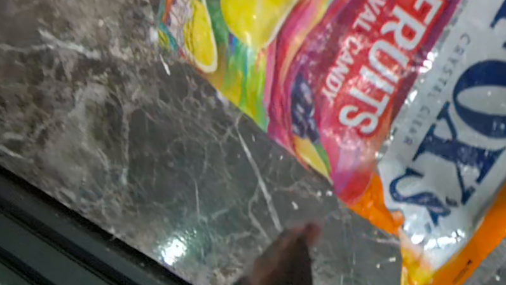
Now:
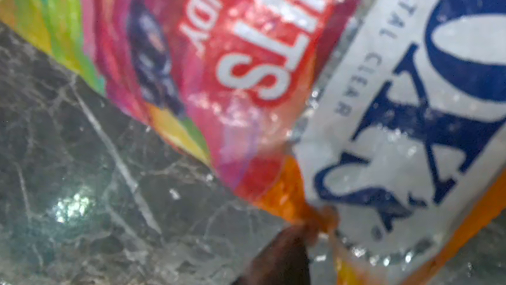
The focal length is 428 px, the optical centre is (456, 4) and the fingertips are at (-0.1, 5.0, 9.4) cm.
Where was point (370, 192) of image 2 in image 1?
[423, 195]
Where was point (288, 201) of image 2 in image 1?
[372, 206]
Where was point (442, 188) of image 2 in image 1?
[466, 194]
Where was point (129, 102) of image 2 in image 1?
[282, 135]
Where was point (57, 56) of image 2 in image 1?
[241, 105]
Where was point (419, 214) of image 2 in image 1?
[454, 212]
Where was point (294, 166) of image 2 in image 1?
[377, 177]
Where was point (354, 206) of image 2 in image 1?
[414, 206]
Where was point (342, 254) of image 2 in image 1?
[405, 242]
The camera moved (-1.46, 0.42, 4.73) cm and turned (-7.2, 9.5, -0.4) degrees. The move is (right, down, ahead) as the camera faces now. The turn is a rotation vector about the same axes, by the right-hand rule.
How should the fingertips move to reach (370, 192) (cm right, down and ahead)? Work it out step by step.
In image 1: (423, 195)
Lens distortion: small, but non-square pixels can throw off triangulation
Depth by eye ≈ 7.5 cm
Right of the camera ≈ -1.5 cm
Down from the camera ≈ 3.1 cm
From the fingertips = (right, down, depth) - fingertips = (-1.5, 3.1, 7.5) - (-0.1, 5.0, 9.4) = (-1.4, -1.9, -1.9) cm
Between the fingers? no
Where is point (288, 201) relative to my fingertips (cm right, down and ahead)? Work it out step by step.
In image 1: (372, 206)
Lens distortion: small, but non-square pixels can throw off triangulation
Depth by eye ≈ 8.4 cm
Right of the camera ≈ -3.3 cm
Down from the camera ≈ 3.6 cm
From the fingertips = (right, down, depth) - fingertips = (-3.3, 3.6, 8.4) - (-0.1, 5.0, 9.4) = (-3.2, -1.4, -1.0) cm
Between the fingers? maybe
